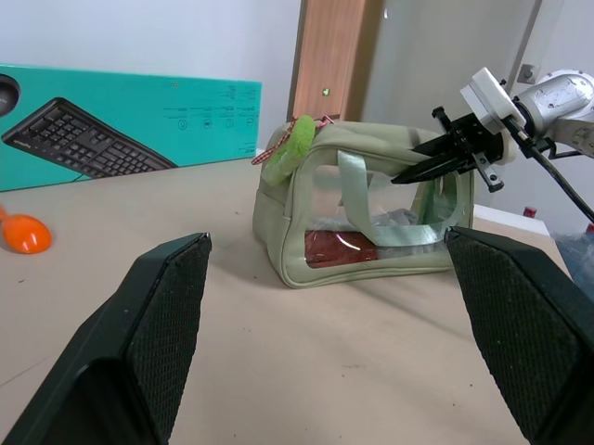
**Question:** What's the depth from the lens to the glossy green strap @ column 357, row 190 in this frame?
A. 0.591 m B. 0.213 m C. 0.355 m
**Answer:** C

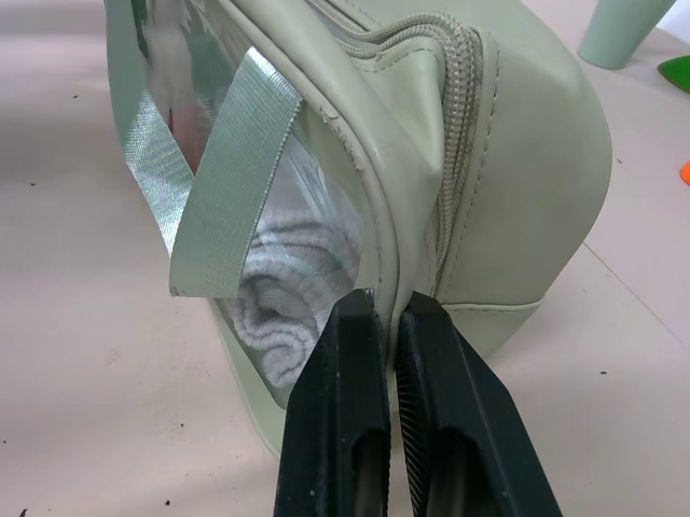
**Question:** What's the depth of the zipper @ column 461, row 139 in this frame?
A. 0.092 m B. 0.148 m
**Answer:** A

